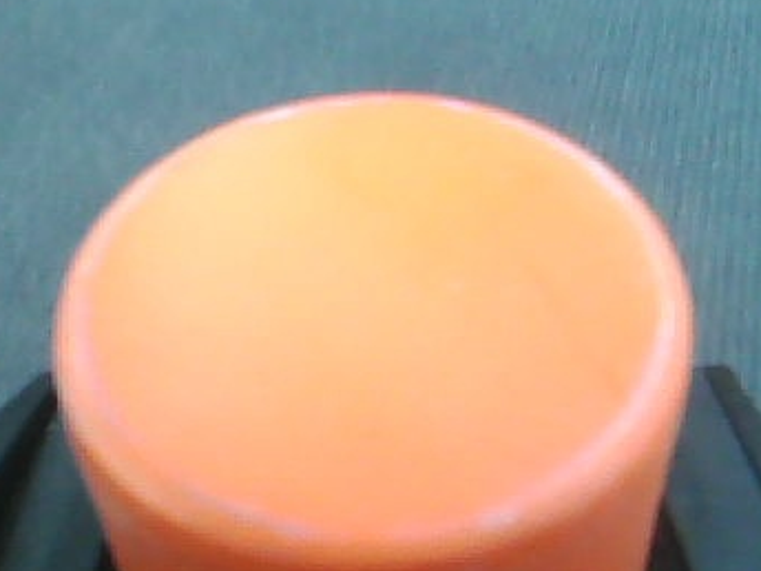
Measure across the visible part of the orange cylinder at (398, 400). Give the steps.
True span ≈ 4.1 cm
Opposite edges: (60, 400), (684, 400)
Span in pixels = 684 − 60 = 624 px
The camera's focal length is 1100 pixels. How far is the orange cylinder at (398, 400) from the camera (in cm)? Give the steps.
Depth = focal length × true span ÷ span in pixels = 1100 × 4.1 ÷ 624 = 7.2 cm
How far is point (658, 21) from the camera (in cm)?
24.3
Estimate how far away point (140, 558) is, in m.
0.072
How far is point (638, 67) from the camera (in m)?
0.229
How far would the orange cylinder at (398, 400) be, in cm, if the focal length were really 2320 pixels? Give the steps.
Depth = focal length × true span ÷ span in pixels = 2320 × 4.1 ÷ 624 = 15.2 cm
